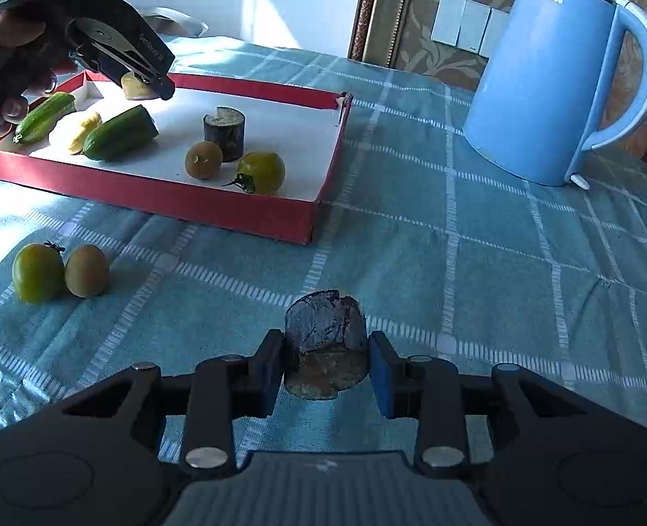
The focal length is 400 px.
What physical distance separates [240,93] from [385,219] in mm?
211

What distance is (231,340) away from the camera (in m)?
0.212

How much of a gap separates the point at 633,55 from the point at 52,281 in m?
0.889

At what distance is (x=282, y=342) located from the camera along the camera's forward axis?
129mm

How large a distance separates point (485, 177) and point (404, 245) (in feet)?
0.530

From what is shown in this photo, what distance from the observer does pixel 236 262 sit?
0.251 meters

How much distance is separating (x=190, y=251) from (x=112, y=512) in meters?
0.221

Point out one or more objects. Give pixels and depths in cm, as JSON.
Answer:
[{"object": "dark eggplant chunk", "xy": [225, 134], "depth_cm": 30.4}, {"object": "tray", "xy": [222, 213], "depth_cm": 25.6}, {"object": "blue kettle", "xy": [549, 79], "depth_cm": 33.3}, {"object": "green tomato", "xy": [37, 274], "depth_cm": 18.8}, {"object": "brown kiwi-like fruit", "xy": [203, 160], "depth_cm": 28.7}]

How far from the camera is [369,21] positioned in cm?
58.8

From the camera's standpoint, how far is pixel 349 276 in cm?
25.7

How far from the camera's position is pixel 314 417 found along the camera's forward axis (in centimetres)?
18.8

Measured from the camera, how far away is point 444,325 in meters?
0.239

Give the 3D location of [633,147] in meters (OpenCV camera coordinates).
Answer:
(0.646, -0.231, 0.629)

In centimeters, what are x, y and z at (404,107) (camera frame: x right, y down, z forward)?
(10.1, -19.4, 47.1)

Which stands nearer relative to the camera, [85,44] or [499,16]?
[85,44]

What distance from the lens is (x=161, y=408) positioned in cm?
8.4

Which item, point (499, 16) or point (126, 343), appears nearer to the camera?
point (126, 343)

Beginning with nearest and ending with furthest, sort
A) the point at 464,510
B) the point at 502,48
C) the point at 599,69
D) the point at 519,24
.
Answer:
1. the point at 464,510
2. the point at 599,69
3. the point at 519,24
4. the point at 502,48
